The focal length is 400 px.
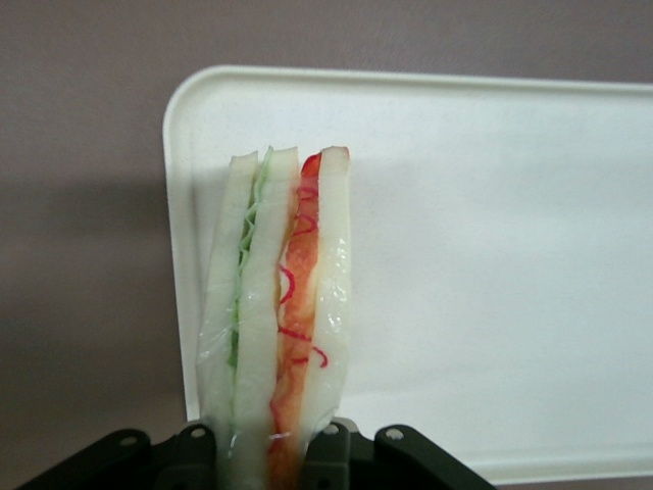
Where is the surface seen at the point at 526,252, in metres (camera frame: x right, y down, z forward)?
(0.124, 0.002, 0.247)

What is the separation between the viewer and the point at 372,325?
24.8 cm

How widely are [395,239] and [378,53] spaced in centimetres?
10.2

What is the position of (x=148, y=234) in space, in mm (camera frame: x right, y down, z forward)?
(-102, -9, 223)

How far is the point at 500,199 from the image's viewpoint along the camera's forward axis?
237mm

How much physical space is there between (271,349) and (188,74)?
163 mm

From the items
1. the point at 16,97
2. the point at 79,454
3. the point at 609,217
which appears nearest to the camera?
the point at 79,454

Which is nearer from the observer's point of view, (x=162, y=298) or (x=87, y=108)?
(x=87, y=108)

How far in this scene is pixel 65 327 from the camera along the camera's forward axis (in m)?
0.23

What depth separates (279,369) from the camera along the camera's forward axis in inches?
4.21

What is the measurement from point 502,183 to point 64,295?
26.4 centimetres

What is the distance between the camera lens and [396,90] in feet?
0.71

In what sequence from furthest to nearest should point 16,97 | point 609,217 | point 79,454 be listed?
point 609,217 → point 16,97 → point 79,454

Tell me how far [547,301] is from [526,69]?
14.3 cm

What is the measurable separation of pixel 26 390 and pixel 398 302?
234mm

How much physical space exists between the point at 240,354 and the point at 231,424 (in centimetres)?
1.8

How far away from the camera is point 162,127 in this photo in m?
0.21

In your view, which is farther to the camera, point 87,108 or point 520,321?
point 520,321

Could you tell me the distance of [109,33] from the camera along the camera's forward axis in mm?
196

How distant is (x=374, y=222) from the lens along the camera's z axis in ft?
0.76

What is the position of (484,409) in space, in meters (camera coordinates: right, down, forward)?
(0.108, 0.111, 0.274)

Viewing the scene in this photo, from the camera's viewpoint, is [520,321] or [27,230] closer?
[27,230]

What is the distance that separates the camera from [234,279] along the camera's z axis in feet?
0.39
